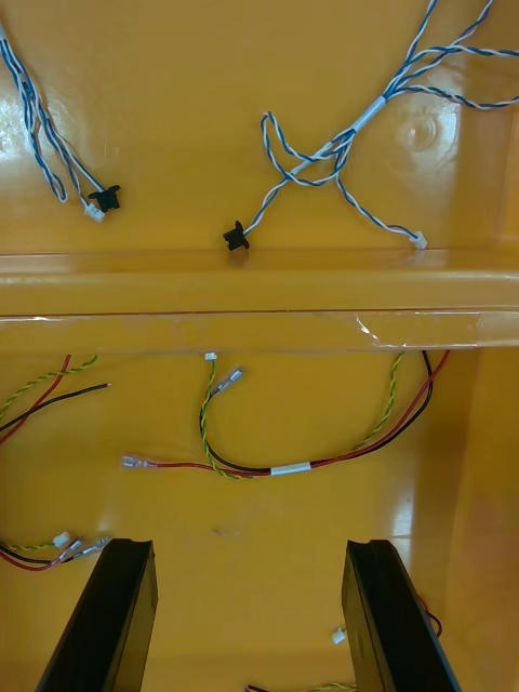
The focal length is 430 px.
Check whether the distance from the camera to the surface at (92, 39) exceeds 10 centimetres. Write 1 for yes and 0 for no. 1
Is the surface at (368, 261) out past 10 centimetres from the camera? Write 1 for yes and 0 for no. 1
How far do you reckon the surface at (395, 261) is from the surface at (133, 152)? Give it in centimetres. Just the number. 13.2
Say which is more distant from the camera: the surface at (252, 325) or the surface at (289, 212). surface at (289, 212)
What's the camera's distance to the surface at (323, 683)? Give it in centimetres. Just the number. 29.4
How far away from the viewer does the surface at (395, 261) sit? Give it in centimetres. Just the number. 18.5
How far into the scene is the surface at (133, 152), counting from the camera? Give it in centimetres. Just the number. 20.2
